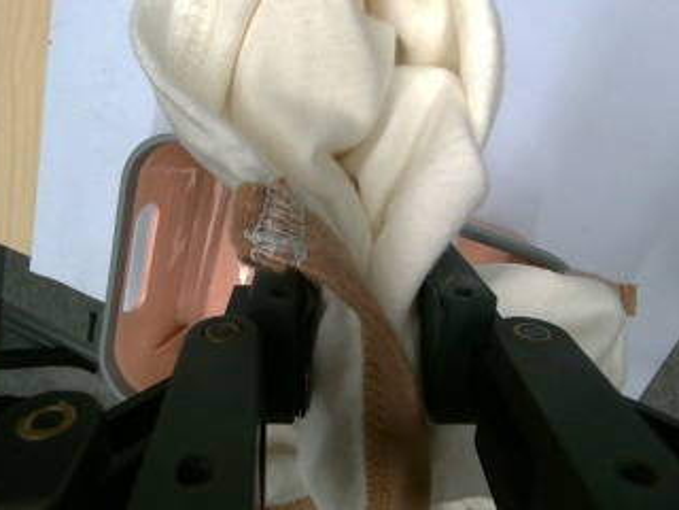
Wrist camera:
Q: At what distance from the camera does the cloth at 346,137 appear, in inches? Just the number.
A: 3.9
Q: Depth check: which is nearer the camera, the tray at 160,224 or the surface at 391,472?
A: surface at 391,472
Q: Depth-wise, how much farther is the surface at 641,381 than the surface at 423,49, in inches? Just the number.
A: 8.5
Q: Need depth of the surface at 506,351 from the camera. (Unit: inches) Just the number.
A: 2.8
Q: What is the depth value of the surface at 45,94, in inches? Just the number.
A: 14.0
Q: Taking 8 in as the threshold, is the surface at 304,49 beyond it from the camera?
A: no
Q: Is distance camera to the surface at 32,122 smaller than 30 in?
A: yes
